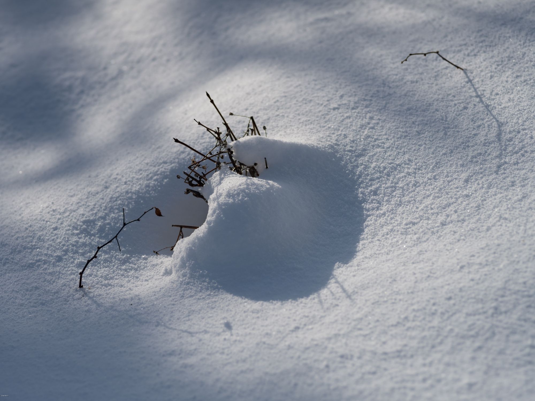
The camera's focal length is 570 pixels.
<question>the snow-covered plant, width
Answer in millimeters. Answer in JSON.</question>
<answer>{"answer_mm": 152}</answer>
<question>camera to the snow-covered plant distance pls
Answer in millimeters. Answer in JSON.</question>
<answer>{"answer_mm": 824}</answer>
